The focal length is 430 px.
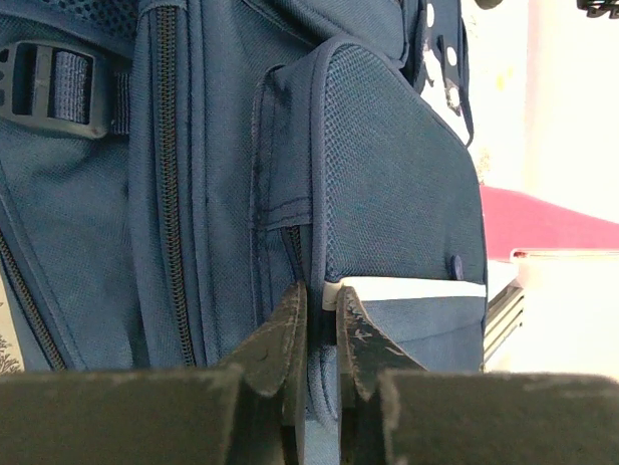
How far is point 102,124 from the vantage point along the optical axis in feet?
0.53

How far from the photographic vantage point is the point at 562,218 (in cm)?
52.8

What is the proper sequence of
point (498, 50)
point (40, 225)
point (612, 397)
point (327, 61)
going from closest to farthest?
1. point (612, 397)
2. point (327, 61)
3. point (40, 225)
4. point (498, 50)

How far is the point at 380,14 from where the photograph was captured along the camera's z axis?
9.21 inches

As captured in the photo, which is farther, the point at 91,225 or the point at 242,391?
the point at 91,225

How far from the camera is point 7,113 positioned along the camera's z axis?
0.490ft

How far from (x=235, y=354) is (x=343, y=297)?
0.04 metres

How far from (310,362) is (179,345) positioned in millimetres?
81

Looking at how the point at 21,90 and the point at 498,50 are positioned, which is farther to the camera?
the point at 498,50

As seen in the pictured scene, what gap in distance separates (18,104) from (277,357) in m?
0.13

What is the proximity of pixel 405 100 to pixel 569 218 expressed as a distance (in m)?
0.44

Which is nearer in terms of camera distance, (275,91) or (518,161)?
(275,91)

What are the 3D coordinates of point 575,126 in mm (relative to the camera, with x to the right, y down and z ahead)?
(437, -175, 686)

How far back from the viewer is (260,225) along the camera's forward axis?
0.15 m

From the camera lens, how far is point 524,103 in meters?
0.71

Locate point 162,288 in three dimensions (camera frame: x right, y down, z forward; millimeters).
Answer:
(-50, 19, 149)

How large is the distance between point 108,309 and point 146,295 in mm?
37

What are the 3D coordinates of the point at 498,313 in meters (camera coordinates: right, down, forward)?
(0.332, 0.143, 0.739)

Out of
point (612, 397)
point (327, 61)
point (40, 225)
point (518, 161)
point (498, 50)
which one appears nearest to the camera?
point (612, 397)

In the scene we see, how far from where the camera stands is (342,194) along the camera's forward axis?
14.7 centimetres

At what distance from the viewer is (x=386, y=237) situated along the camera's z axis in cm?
17.4

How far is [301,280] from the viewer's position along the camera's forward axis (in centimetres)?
13.9

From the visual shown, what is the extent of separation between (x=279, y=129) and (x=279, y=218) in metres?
0.03
